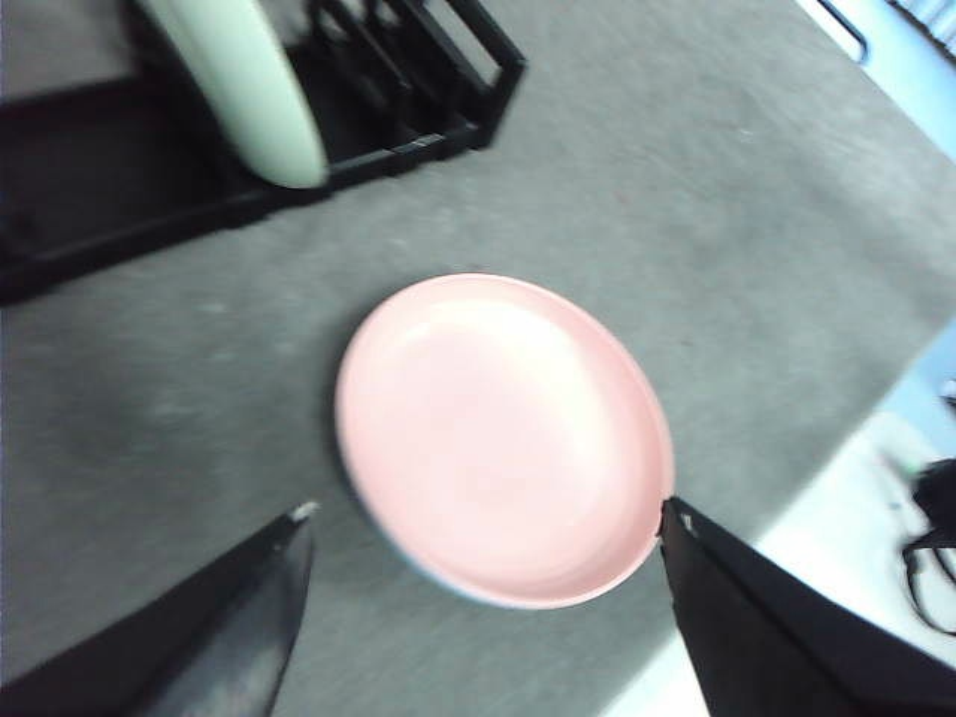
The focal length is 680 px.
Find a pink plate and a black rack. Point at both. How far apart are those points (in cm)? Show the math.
Pink plate: at (505, 439), depth: about 40.7 cm
Black rack: at (121, 171), depth: about 40.0 cm
Gap across the image: about 27.6 cm
Depth gap = 40.7 - 40.0 = 0.7 cm
Straight-line distance = sqrt(gap across the image^2 + depth gap^2) = sqrt(27.6^2 + 0.7^2) = 27.6 cm
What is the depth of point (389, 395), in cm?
38.9
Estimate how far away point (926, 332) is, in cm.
60.8
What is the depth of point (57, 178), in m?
0.384
